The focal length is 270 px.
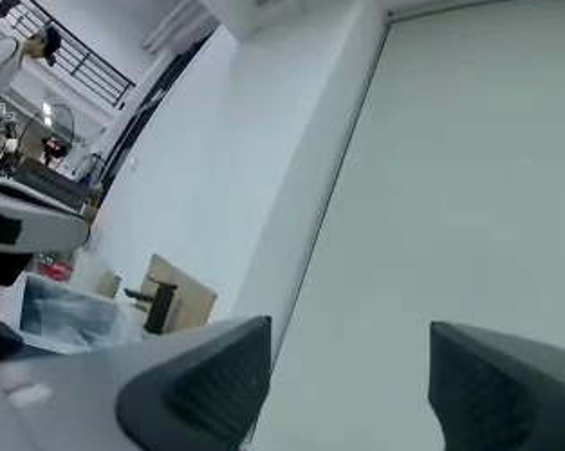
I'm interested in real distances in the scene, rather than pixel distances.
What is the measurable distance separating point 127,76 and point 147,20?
1.39 meters

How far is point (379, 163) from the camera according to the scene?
89.5 centimetres

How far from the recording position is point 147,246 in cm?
140.8

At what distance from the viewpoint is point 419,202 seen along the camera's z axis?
744 millimetres

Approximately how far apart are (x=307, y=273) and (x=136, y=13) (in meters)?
7.46

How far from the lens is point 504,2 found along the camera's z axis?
2.332ft

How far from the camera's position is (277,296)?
906 millimetres

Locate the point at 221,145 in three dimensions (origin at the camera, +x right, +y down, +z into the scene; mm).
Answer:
(-305, -380, 1295)

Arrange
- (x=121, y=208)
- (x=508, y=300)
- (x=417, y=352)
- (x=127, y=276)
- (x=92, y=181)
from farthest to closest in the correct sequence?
1. (x=92, y=181)
2. (x=121, y=208)
3. (x=127, y=276)
4. (x=417, y=352)
5. (x=508, y=300)

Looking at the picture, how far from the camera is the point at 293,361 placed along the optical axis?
86.0cm

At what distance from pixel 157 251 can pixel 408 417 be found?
3.907ft

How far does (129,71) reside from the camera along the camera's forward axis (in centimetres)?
575.3

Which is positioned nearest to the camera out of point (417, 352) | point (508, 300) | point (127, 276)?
point (508, 300)

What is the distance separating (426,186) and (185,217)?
39.44 inches

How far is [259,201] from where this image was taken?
909 mm

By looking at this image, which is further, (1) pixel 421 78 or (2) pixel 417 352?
(1) pixel 421 78

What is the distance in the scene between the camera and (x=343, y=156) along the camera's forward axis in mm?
1022

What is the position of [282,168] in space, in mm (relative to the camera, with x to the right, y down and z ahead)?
(-3, -187, 892)

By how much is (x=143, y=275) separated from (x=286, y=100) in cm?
105.3

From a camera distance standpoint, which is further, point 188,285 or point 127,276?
point 127,276

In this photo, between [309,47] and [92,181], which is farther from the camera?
[92,181]

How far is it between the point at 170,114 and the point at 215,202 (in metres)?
1.61

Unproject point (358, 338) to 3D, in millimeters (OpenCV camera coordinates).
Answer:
(205, 329, 741)
